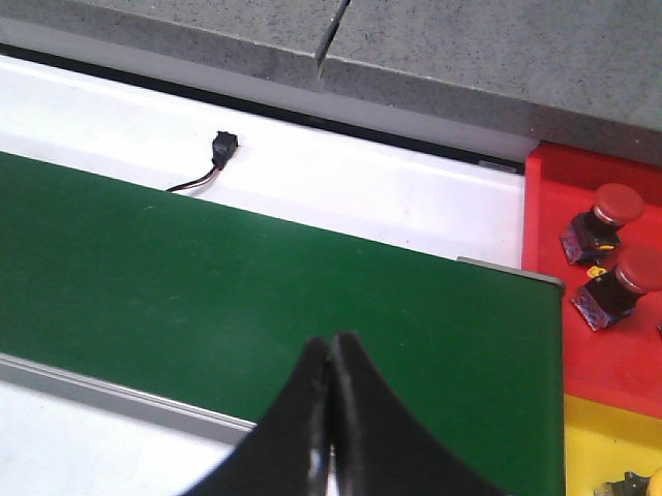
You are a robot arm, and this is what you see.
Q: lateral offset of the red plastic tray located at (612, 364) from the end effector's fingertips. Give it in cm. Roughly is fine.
22 cm to the right.
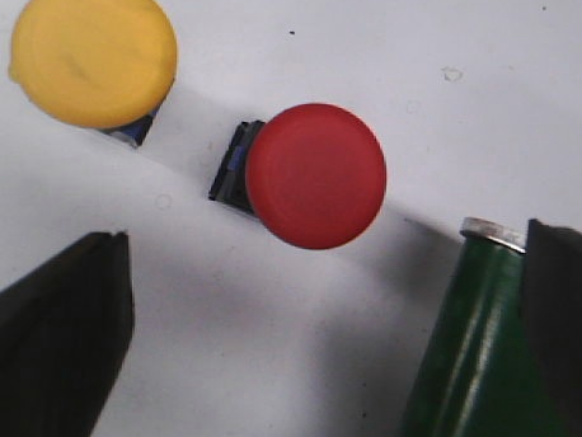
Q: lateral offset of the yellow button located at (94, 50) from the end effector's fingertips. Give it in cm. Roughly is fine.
6 cm to the left.
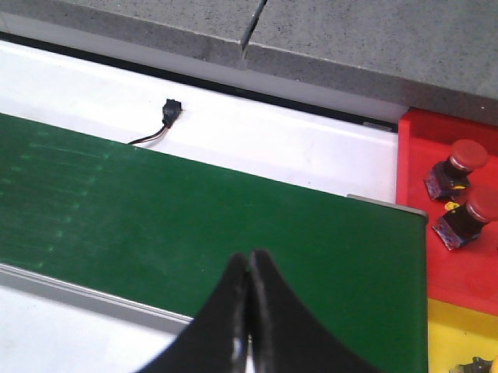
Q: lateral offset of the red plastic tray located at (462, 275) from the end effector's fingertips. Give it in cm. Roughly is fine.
22 cm to the right.
